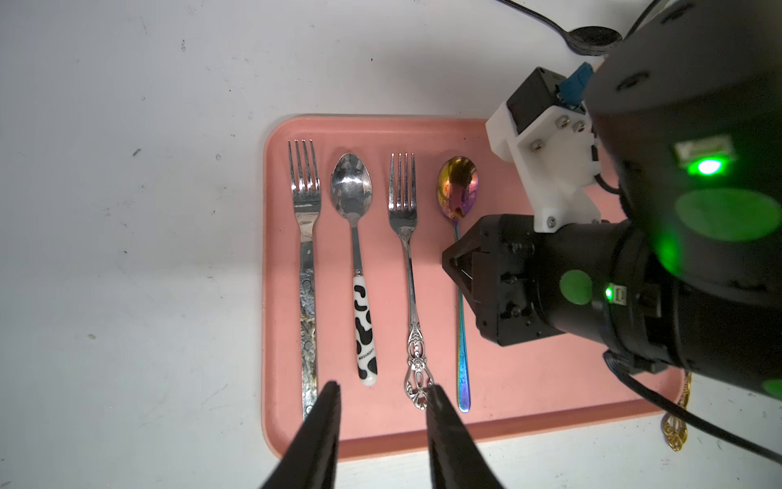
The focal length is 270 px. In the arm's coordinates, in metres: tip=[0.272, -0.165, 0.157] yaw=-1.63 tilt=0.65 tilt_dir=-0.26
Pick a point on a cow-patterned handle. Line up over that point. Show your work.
Cow-patterned handle: pixel (364, 326)
Going straight down, the gripper lands at: (363, 333)
Gap right in the picture ≈ 0.001 m
Gap up in the picture ≈ 0.005 m
Picture right, in the arm's axes = (cos(yaw), sin(yaw)) = (cos(-1.63), sin(-1.63)) = (-0.059, -0.998)
Picture up, in the arm's axes = (-sin(yaw), cos(yaw)) = (0.998, -0.059)
Move = gap right · picture right + gap up · picture up = 0.001 · (-0.059, -0.998) + 0.005 · (0.998, -0.059) = (0.005, -0.001) m
Goal = tip + move = (0.272, -0.165) + (0.005, -0.001) = (0.277, -0.166) m
Distance to move = √(0.005² + (-0.001)²) = 0.005 m
Lined up to begin with (within 0.02 m)? 0.005 < 0.02, so yes
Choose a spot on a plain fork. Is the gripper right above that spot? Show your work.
Plain fork: pixel (306, 212)
Going straight down, the gripper lands at: (363, 333)
Gap right in the picture ≈ -0.051 m
Gap up in the picture ≈ 0.096 m
Picture right, in the arm's axes = (cos(yaw), sin(yaw)) = (cos(-1.63), sin(-1.63)) = (-0.059, -0.998)
Picture up, in the arm's axes = (-sin(yaw), cos(yaw)) = (0.998, -0.059)
Move = gap right · picture right + gap up · picture up = -0.051 · (-0.059, -0.998) + 0.096 · (0.998, -0.059) = (0.099, 0.045) m
Goal = tip + move = (0.272, -0.165) + (0.099, 0.045) = (0.371, -0.120) m
Distance to move = √(0.099² + 0.045²) = 0.109 m
Lined up (within 0.02 m)? 0.109 ≥ 0.02, so no
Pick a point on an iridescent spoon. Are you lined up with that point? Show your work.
Iridescent spoon: pixel (457, 186)
Going straight down, the gripper lands at: (363, 333)
Gap right in the picture ≈ 0.082 m
Gap up in the picture ≈ 0.116 m
Picture right, in the arm's axes = (cos(yaw), sin(yaw)) = (cos(-1.63), sin(-1.63)) = (-0.059, -0.998)
Picture up, in the arm's axes = (-sin(yaw), cos(yaw)) = (0.998, -0.059)
Move = gap right · picture right + gap up · picture up = 0.082 · (-0.059, -0.998) + 0.116 · (0.998, -0.059) = (0.111, -0.089) m
Goal = tip + move = (0.272, -0.165) + (0.111, -0.089) = (0.383, -0.254) m
Distance to move = √(0.111² + (-0.089)²) = 0.142 m
Lined up (within 0.02 m)? 0.142 ≥ 0.02, so no
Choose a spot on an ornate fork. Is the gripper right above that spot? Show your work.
Ornate fork: pixel (402, 212)
Going straight down, the gripper lands at: (363, 333)
Gap right in the picture ≈ 0.036 m
Gap up in the picture ≈ 0.098 m
Picture right, in the arm's axes = (cos(yaw), sin(yaw)) = (cos(-1.63), sin(-1.63)) = (-0.059, -0.998)
Picture up, in the arm's axes = (-sin(yaw), cos(yaw)) = (0.998, -0.059)
Move = gap right · picture right + gap up · picture up = 0.036 · (-0.059, -0.998) + 0.098 · (0.998, -0.059) = (0.096, -0.042) m
Goal = tip + move = (0.272, -0.165) + (0.096, -0.042) = (0.368, -0.207) m
Distance to move = √(0.096² + (-0.042)²) = 0.105 m
Lined up (within 0.02 m)? 0.105 ≥ 0.02, so no
